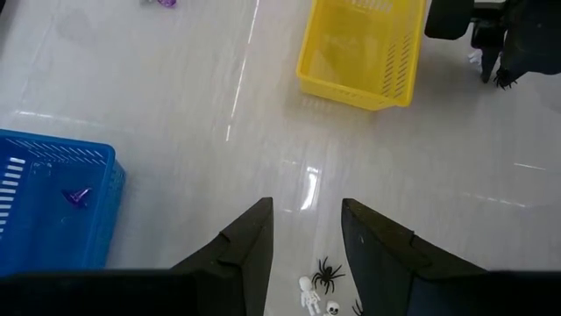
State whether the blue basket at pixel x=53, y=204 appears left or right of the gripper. Left.
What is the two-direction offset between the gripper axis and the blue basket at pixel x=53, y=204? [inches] Move the gripper 9.0in left and 2.9in down.
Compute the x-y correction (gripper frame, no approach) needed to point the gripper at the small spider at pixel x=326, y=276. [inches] The gripper should go 1.3in right and 5.9in down.
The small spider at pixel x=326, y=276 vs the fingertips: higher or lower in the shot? The small spider at pixel x=326, y=276 is lower in the shot.
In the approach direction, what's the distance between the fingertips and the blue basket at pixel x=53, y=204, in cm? The blue basket at pixel x=53, y=204 is 14.0cm ahead.
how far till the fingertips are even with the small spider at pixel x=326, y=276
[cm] The small spider at pixel x=326, y=276 is 13.2cm ahead.
